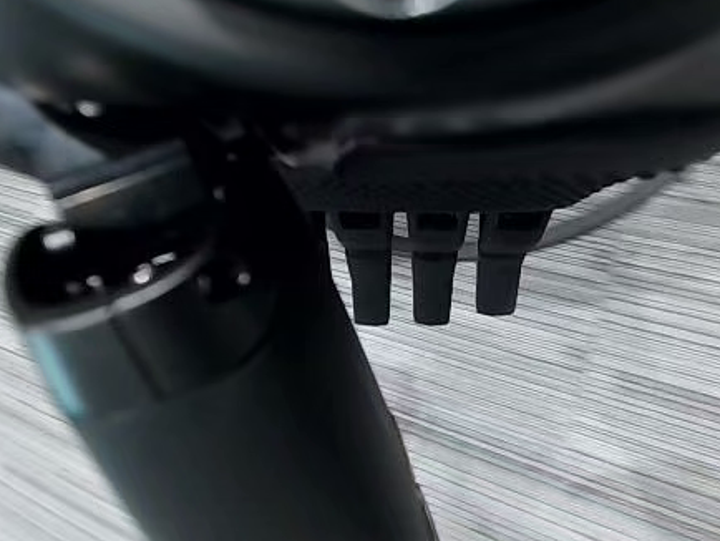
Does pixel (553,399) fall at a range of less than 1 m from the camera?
yes
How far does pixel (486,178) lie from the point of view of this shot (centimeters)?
approximately 7.1 cm
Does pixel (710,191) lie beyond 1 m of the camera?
no
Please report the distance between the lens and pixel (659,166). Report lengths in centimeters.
approximately 6.7 cm
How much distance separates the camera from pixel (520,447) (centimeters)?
approximately 56.6 cm
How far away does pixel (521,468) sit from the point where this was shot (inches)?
approximately 22.1 in
